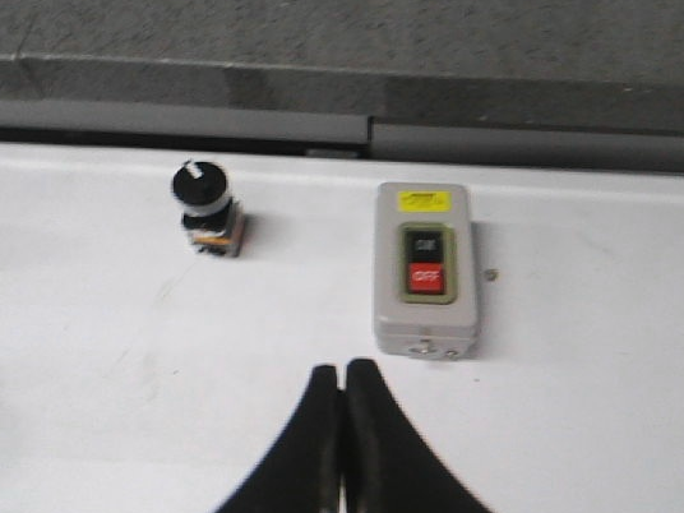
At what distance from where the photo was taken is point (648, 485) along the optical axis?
13.62 inches

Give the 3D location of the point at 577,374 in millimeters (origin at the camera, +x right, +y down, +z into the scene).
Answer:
(140, 70, 378)

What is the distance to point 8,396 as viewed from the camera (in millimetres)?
381

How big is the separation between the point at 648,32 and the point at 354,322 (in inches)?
10.13

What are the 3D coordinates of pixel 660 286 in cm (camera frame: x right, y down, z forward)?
(20.4, 1.9, 40.6)

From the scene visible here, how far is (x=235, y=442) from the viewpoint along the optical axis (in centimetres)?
36.4

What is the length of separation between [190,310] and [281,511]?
349 millimetres

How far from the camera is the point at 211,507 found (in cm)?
34.7

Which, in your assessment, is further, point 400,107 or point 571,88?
point 400,107

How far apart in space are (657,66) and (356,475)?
37.1 centimetres

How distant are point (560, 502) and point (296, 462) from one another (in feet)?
1.017

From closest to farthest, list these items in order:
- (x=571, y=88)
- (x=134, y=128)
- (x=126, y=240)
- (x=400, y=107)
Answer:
(x=571, y=88), (x=400, y=107), (x=126, y=240), (x=134, y=128)

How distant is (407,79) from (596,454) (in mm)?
241

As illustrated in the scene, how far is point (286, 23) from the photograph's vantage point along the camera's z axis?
0.402m

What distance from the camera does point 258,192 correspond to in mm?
452

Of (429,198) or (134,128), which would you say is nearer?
(429,198)

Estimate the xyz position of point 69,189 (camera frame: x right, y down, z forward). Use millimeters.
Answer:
(-197, -49, 456)

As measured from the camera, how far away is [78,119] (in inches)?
18.37

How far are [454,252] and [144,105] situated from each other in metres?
0.243

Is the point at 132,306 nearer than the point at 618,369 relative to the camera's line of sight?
No

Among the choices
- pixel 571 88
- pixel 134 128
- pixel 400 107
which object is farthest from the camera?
pixel 134 128

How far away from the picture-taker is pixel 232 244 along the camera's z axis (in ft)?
1.357

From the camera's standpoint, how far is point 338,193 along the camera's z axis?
0.449 metres
